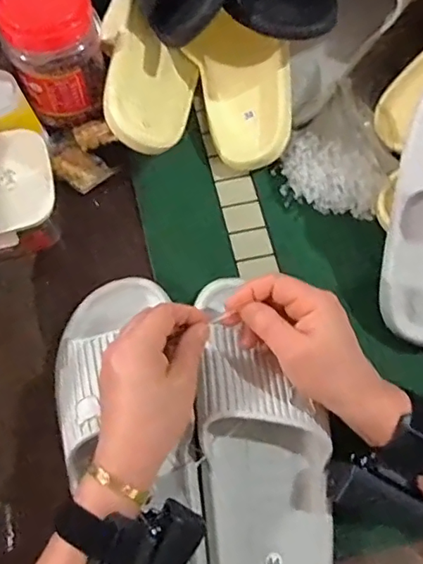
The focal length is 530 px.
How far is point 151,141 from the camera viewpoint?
48.6 cm

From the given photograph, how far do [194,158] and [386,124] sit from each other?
204 mm

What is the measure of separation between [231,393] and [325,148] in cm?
27.0

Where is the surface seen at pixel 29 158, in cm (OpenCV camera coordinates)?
(-17.2, -11.7, 48.4)

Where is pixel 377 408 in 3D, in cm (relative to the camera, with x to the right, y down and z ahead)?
(11.8, 9.0, 38.9)

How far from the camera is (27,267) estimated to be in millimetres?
513

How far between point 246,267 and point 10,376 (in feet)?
0.80

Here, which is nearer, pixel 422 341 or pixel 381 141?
pixel 422 341

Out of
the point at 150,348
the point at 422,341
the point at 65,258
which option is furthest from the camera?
the point at 65,258

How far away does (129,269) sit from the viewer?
51.8cm

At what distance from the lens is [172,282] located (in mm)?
511

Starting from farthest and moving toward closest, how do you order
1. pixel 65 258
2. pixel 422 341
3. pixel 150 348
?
pixel 65 258 > pixel 422 341 > pixel 150 348

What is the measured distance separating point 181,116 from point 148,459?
334mm

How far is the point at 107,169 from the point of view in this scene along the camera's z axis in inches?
21.31

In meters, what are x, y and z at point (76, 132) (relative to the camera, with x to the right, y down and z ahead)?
(-0.143, -0.158, 0.544)

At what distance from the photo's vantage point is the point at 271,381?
0.42 metres

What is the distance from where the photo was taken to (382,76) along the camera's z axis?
23.63 inches

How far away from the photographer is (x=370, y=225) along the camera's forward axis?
0.53 m

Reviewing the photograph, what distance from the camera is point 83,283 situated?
20.32 inches

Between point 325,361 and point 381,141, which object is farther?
point 381,141

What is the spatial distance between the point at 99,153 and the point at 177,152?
82mm

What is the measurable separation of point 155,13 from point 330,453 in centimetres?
42.4

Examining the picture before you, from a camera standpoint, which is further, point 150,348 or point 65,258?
point 65,258
